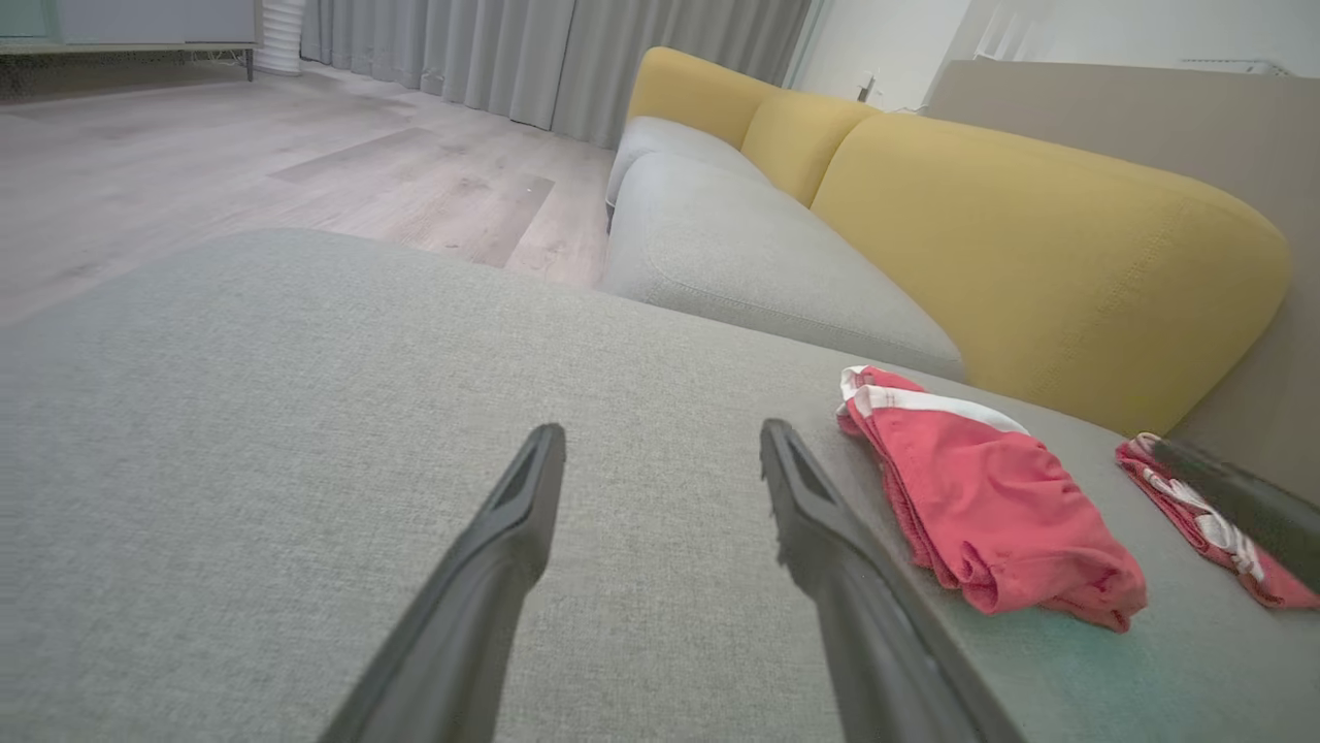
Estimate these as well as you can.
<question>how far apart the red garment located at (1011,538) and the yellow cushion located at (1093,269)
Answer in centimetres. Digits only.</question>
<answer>64.7</answer>
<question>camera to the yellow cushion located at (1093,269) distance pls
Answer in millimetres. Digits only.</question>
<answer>685</answer>
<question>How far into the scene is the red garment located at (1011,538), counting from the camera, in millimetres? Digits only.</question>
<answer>263</answer>
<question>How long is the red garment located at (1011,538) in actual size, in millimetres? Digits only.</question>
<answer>200</answer>
